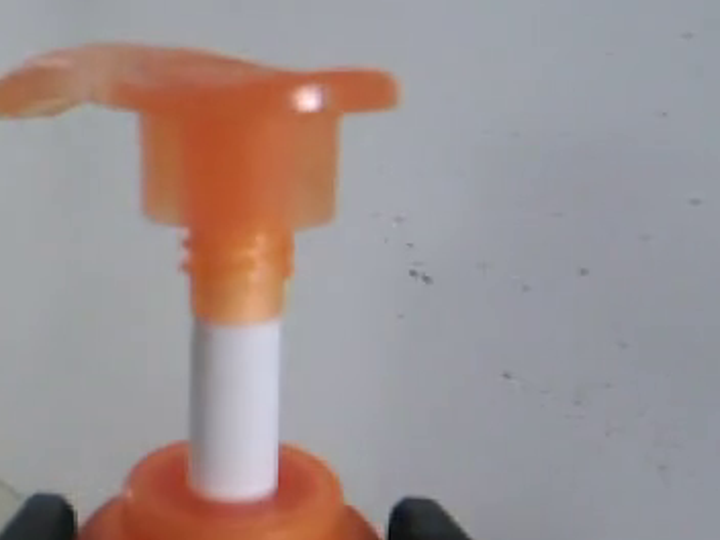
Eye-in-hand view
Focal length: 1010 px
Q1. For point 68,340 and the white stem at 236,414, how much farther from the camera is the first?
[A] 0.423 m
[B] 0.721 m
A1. [B]

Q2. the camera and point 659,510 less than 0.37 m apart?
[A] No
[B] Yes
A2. [A]

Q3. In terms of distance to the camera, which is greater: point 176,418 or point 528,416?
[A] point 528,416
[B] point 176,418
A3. [B]

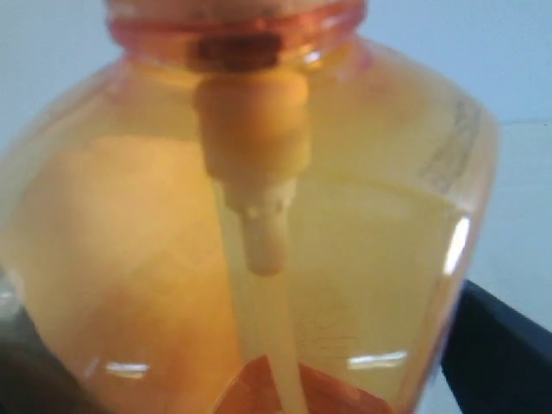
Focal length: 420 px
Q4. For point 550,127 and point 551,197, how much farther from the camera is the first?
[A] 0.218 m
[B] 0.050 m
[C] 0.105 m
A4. [C]

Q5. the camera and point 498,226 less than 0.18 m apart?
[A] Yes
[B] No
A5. [B]

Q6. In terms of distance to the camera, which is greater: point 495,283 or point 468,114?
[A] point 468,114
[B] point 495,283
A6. [A]

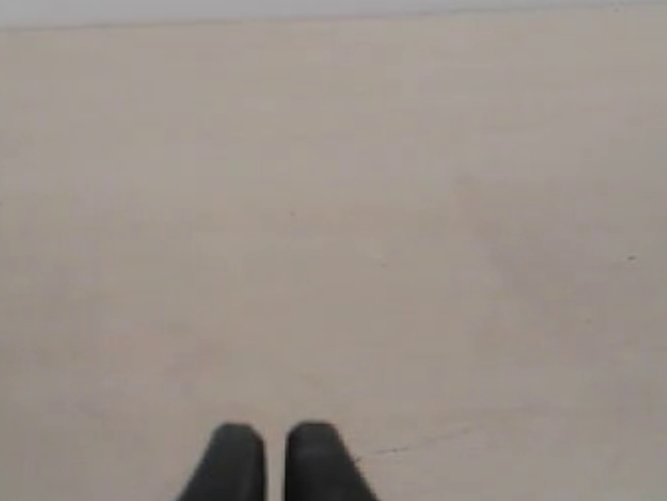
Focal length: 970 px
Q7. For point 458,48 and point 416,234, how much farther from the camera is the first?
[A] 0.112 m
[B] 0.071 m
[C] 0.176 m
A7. [C]

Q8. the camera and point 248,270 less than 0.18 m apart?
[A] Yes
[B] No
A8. [B]

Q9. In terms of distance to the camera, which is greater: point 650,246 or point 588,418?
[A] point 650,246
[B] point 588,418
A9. [A]

